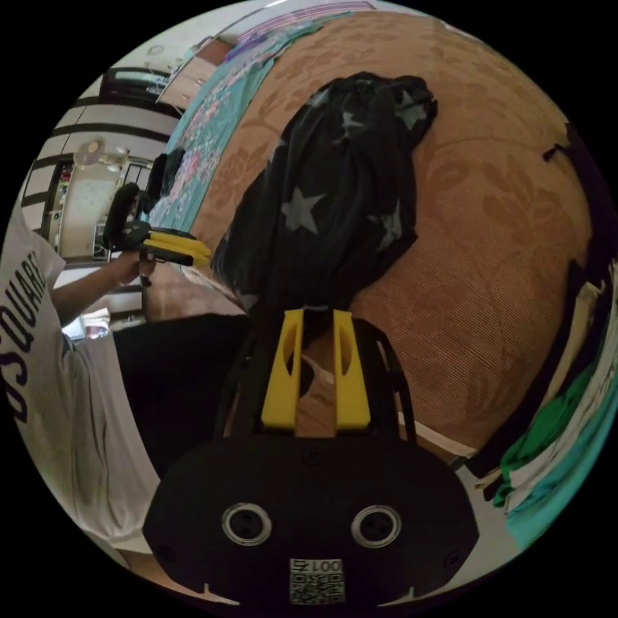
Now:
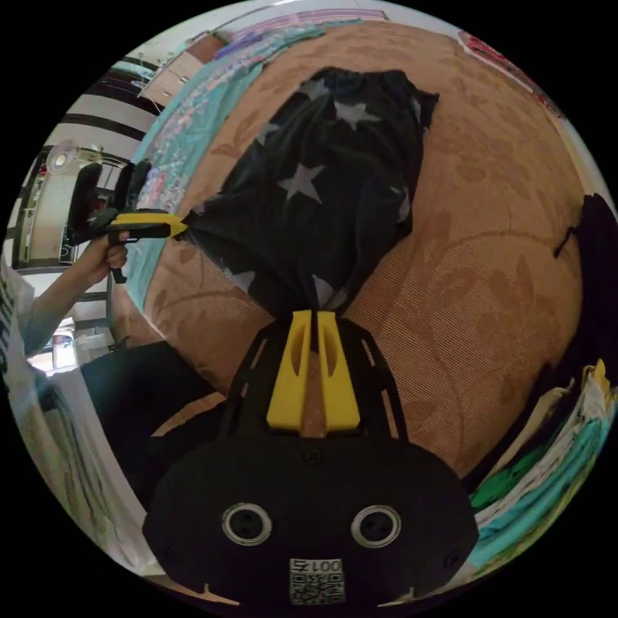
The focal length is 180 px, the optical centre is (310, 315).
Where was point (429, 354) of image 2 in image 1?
[436, 229]
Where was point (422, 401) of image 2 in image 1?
[441, 279]
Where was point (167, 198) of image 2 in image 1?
[202, 169]
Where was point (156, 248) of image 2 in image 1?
[194, 207]
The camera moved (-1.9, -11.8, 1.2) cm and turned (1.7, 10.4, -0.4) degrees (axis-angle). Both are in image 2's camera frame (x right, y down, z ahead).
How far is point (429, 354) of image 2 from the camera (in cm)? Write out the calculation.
Same point in image 1: (436, 229)
Lens distortion: too large to triangulate
Depth ~ 15.2 cm
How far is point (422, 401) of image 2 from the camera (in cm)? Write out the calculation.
Same point in image 1: (441, 279)
Lens distortion: too large to triangulate
Depth ~ 15.4 cm
